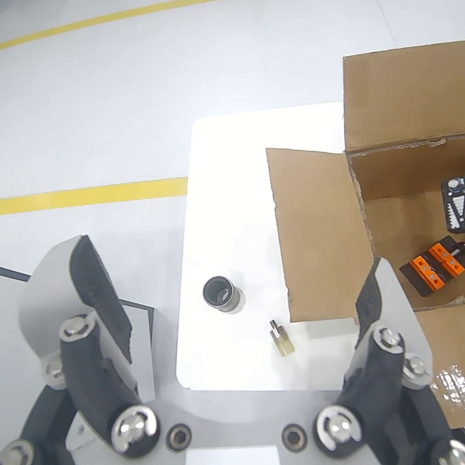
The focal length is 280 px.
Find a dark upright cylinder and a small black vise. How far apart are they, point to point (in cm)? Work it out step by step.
Dark upright cylinder: pixel (224, 294), depth ≈ 45.2 cm
Small black vise: pixel (434, 270), depth ≈ 43.7 cm
Difference in the image plane ≈ 34.4 cm
Depth difference = 45.2 - 43.7 = 1.5 cm
Distance = √(difference in the image plane² + depth difference²) = √(34.4² + 1.5²) = 34.4 cm
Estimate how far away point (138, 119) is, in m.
1.500
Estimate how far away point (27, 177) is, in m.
1.445
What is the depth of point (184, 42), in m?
1.681
